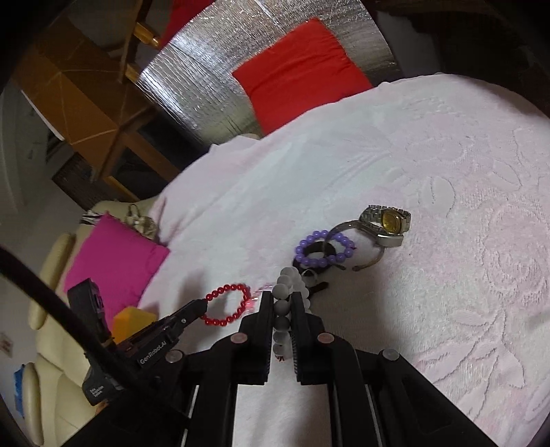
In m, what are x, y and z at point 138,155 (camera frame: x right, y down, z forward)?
(-0.654, -0.403, 0.767)

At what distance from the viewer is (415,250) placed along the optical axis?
0.548 ft

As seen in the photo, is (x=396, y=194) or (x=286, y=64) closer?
(x=396, y=194)

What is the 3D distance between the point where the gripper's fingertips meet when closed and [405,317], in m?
0.107

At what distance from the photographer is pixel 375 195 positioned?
0.227 metres

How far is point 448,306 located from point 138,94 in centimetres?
128.7

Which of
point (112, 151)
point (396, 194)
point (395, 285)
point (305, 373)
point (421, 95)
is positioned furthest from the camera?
point (112, 151)

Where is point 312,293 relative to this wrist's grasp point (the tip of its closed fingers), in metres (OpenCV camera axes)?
(0.033, 0.016, 0.081)

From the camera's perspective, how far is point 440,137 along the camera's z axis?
8.04 inches

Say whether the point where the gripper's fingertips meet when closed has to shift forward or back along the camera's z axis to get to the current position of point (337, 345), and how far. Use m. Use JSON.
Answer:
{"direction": "back", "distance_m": 0.059}

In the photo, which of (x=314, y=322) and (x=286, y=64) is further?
(x=286, y=64)

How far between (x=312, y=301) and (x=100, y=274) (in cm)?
68.4

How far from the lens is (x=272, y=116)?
0.614 metres

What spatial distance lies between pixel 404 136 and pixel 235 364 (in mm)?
341

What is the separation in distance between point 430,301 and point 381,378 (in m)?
0.121

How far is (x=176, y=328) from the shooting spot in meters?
0.184

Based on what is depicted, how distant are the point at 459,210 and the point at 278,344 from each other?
0.207 m

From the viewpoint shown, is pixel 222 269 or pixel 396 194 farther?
pixel 222 269

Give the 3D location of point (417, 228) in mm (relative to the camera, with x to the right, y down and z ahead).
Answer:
(137, -14, 176)

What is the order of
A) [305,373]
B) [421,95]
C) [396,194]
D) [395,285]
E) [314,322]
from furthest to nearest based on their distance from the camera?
[421,95] > [396,194] > [395,285] > [314,322] > [305,373]

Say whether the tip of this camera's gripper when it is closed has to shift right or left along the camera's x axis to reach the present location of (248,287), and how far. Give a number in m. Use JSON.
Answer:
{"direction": "left", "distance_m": 0.042}

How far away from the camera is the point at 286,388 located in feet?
0.546

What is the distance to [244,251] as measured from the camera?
12.65 inches

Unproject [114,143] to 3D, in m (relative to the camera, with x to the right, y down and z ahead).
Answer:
(-0.765, -0.459, 0.678)

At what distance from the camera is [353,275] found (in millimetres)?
195

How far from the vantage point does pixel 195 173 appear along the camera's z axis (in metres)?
0.606

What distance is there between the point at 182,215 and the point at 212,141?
55.3cm
